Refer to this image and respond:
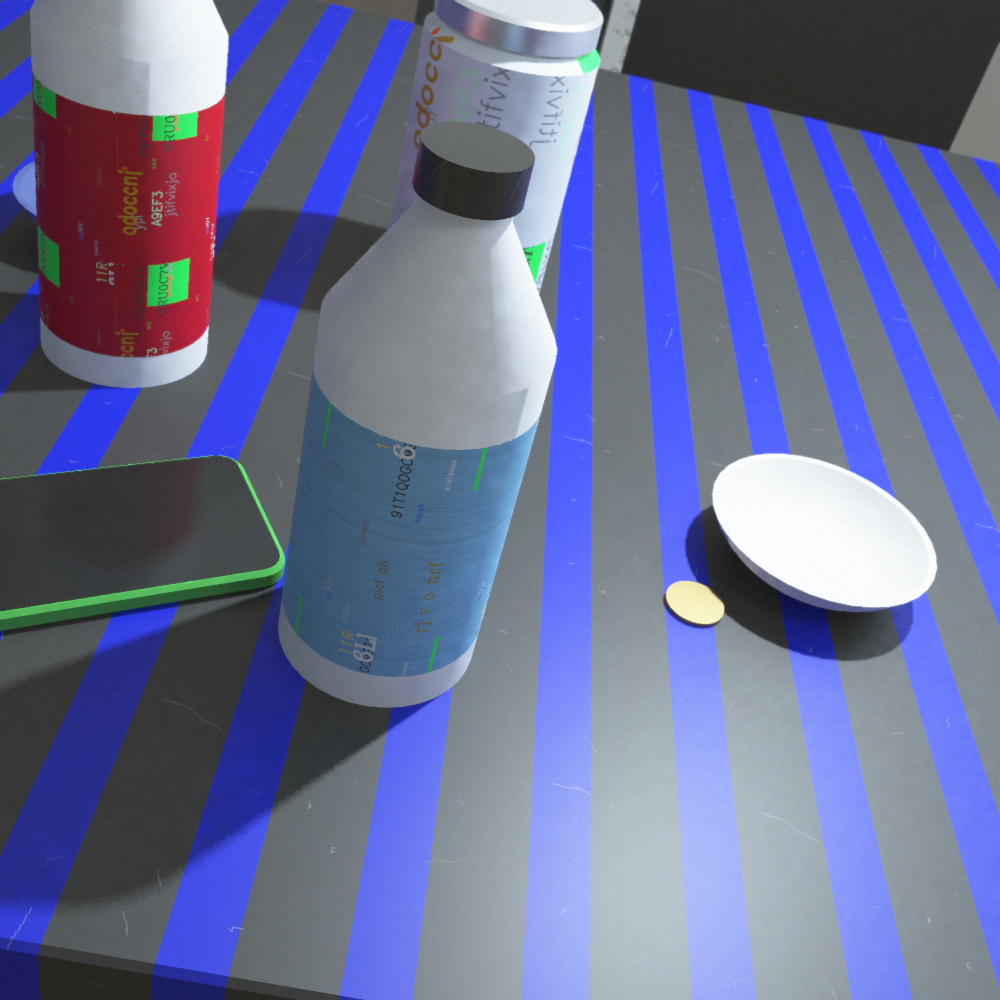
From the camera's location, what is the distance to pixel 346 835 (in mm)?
347

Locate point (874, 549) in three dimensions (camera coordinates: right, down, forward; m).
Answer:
(0.158, 0.021, 0.502)

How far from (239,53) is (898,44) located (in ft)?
7.385

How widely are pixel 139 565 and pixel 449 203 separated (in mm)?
179

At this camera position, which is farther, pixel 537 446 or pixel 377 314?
pixel 537 446

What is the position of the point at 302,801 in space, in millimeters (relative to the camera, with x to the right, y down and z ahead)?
(-59, 90, 353)

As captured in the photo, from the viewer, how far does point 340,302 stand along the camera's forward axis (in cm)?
32.2

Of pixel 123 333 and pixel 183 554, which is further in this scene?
pixel 123 333

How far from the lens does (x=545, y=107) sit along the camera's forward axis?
1.722ft

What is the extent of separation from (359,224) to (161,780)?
38.0 cm

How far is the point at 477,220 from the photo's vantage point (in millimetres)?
303

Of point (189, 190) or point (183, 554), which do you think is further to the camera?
point (189, 190)

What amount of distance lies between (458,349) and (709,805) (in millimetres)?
176

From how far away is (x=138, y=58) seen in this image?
0.407 meters

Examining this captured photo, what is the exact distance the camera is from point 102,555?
1.319 ft

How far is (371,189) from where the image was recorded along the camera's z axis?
684mm

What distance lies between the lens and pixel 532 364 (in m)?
0.323
